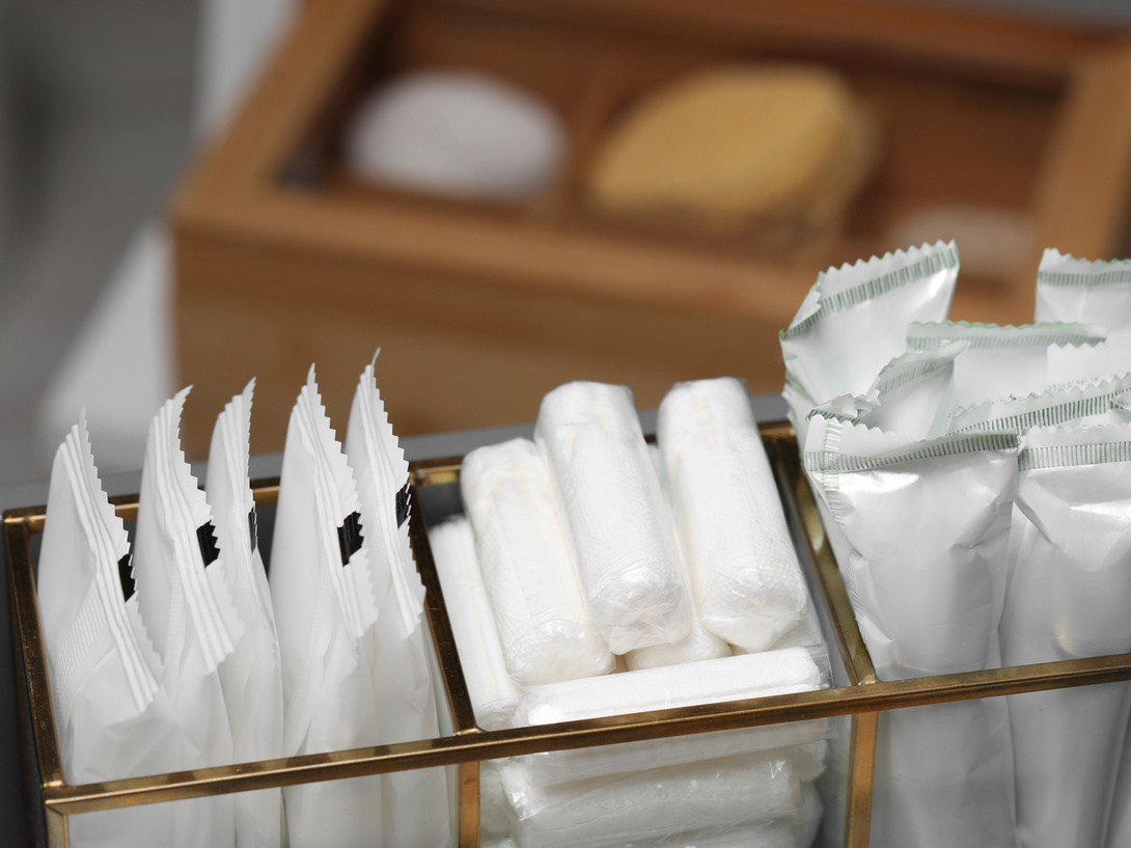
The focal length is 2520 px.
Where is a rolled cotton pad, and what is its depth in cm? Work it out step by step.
Pixel: (728, 515)
Edge pixels: (694, 381), (765, 646)
Size in pixels = sqrt((765 - 694)**2 + (646 - 381)**2) = 274 px
Real size ~ 5.0 cm
Distance from the camera = focal length * real size / size in pixels = 2520 * 5.0 / 274 = 46.0 cm
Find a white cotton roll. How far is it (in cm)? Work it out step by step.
Pixel: (650, 803)
Edge pixels: (514, 820), (798, 784)
Size in pixels = sqrt((798 - 514)**2 + (820 - 784)**2) = 286 px
Real size ~ 5.0 cm
Distance from the camera = focal length * real size / size in pixels = 2520 * 5.0 / 286 = 44.1 cm
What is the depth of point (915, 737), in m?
0.45
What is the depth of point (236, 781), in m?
0.41
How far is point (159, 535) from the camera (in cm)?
44.1
